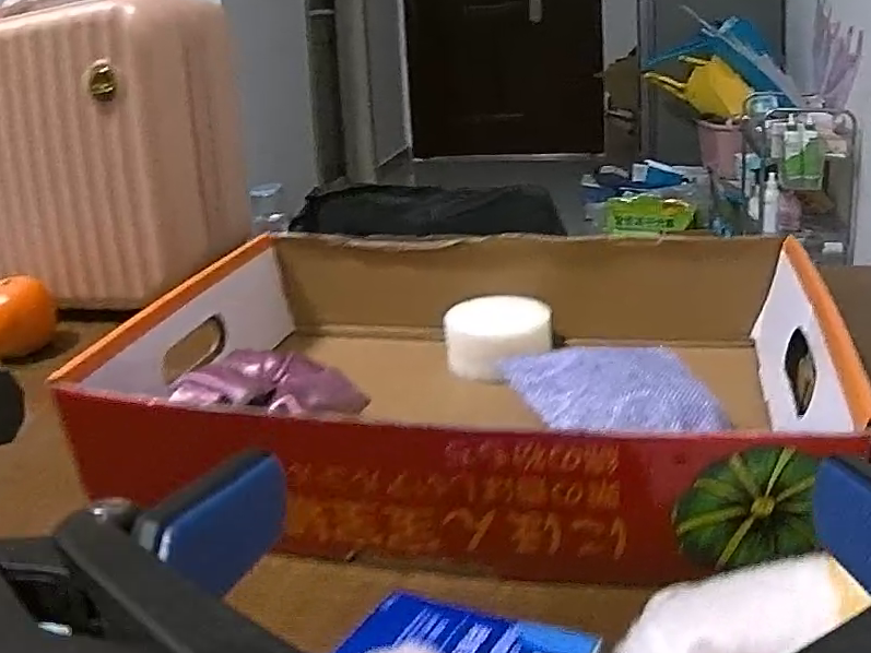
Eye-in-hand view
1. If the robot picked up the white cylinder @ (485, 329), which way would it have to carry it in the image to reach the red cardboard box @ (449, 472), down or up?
down
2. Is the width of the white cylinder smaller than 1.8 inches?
no
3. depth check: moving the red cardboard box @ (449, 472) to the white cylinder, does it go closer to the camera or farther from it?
farther
